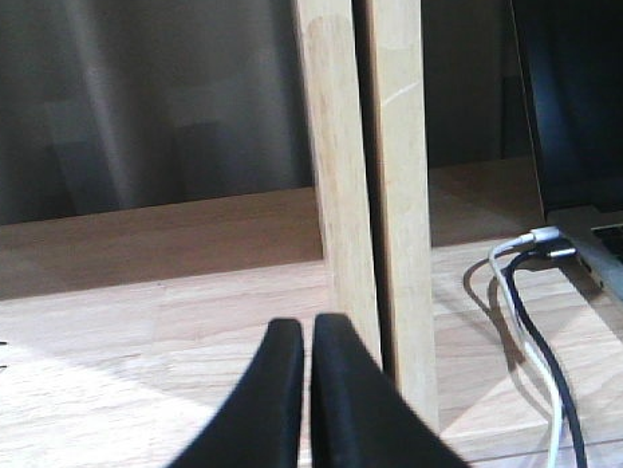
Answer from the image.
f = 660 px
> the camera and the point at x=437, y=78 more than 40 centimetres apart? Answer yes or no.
yes
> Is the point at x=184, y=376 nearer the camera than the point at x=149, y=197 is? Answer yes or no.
yes
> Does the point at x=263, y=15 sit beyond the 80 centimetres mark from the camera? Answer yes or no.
no
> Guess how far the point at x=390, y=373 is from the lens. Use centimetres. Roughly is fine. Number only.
29
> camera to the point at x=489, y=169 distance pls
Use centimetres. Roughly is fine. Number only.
59
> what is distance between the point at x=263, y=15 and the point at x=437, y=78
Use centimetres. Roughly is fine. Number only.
17
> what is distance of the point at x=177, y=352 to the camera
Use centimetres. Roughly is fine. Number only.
39
